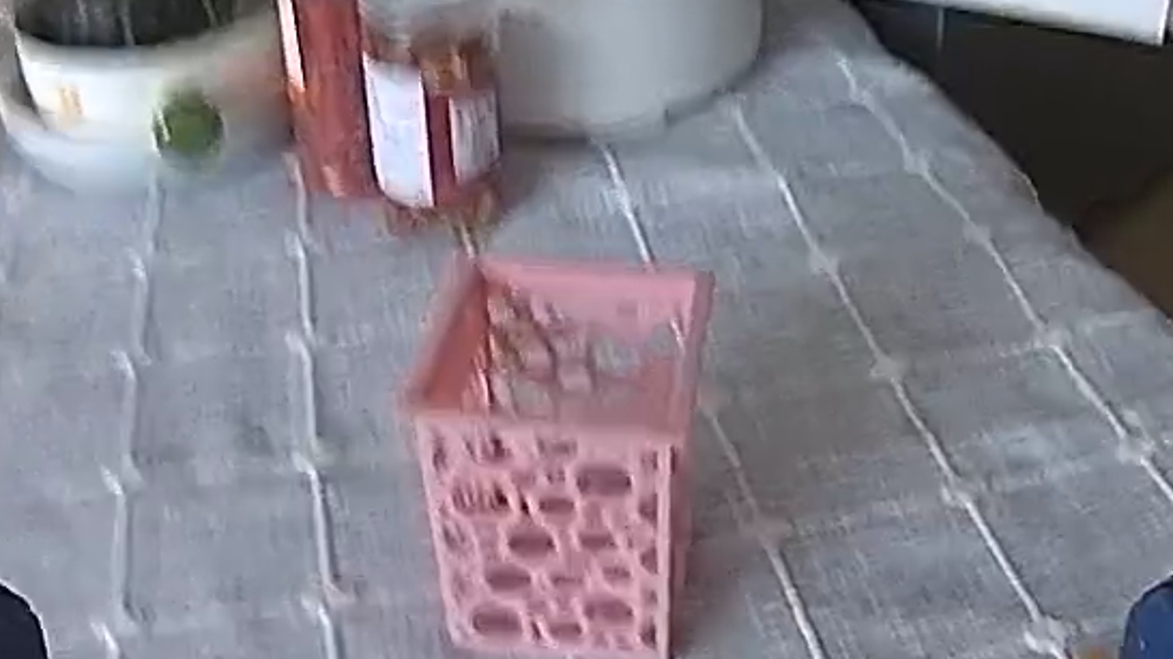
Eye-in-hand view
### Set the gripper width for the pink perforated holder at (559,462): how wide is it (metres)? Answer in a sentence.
The pink perforated holder at (559,462) is roughly 0.074m across.

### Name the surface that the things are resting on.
A table covered with a grey cloth with white lines

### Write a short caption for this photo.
Empty pink perforated basket on a table

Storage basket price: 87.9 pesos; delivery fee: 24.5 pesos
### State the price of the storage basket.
87.9 pesos

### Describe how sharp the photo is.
The photo is rather soft and blurry, especially toward the top.

